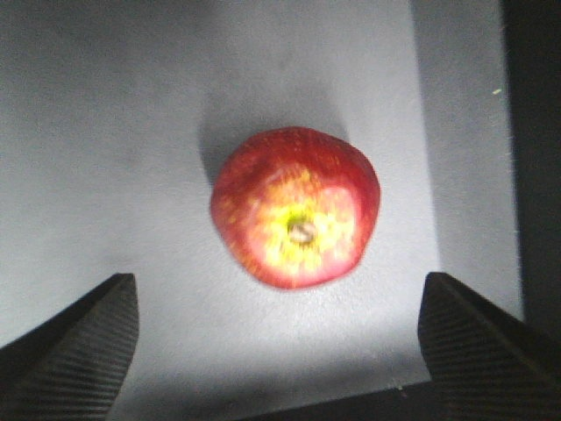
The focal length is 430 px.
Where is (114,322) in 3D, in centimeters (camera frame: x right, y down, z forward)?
(-4.0, 2.9, 10.2)

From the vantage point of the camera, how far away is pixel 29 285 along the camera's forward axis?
0.228 meters

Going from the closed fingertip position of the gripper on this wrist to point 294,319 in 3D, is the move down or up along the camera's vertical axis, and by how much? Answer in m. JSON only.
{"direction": "down", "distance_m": 0.038}

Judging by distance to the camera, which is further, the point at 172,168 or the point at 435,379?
the point at 172,168

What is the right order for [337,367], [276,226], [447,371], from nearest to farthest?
[447,371]
[276,226]
[337,367]

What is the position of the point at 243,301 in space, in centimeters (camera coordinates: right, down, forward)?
(-2.2, 5.7, 23.8)

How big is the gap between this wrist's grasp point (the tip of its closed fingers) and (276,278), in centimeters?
5.4

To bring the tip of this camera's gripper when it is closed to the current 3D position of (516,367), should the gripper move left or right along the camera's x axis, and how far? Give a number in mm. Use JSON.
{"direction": "right", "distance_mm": 41}

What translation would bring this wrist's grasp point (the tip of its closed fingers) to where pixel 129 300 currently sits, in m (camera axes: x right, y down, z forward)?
(-0.040, -0.004, -0.009)

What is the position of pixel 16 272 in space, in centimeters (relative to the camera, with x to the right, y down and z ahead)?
(-13.9, 3.9, 22.6)

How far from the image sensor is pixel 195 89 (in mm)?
210

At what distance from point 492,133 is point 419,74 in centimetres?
4.9

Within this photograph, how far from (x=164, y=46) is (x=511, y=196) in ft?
0.629

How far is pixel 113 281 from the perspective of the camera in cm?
10.9

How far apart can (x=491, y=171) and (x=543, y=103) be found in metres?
0.040

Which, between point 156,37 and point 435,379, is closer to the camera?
point 435,379

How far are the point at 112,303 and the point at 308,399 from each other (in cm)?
18.9

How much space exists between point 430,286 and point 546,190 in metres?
0.149

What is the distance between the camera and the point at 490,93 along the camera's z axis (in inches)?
8.60

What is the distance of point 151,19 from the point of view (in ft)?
0.664

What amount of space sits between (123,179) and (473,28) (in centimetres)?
18.7

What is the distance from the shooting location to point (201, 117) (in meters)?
0.214

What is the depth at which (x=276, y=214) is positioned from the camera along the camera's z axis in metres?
0.166

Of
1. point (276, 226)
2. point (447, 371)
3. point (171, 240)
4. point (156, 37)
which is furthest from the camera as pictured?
point (171, 240)

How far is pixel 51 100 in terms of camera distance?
208 mm

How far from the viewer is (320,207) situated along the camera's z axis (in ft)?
0.544
